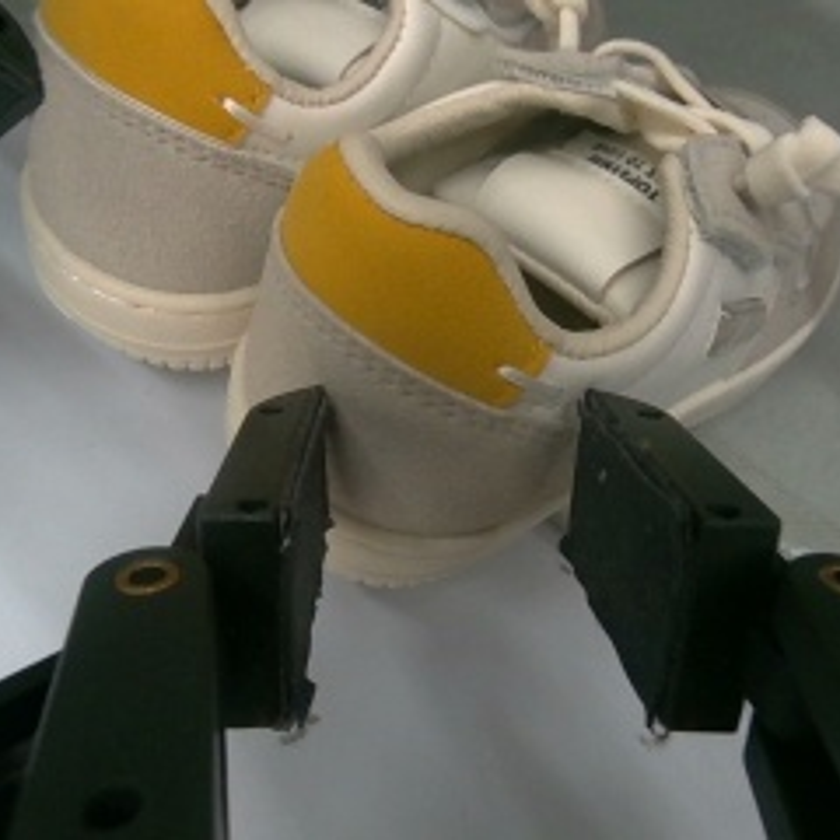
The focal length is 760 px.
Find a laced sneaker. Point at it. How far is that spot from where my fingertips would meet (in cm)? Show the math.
Where the fingertips would meet: pixel (437, 463), depth ≈ 11.2 cm
Laced sneaker: pixel (565, 236), depth ≈ 10.0 cm
Forward = object depth - fingertip depth = 10.0 - 11.2 = -1.2 cm
Right of the fingertips ≈ 1.6 cm
Down from the fingertips ≈ -3.1 cm
Distance = √(forward² + right² + down²) = √((-1.2)² + 1.6² + (-3.1)²) = 3.7 cm
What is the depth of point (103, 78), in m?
0.114
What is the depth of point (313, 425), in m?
0.089
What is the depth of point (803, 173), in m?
0.090
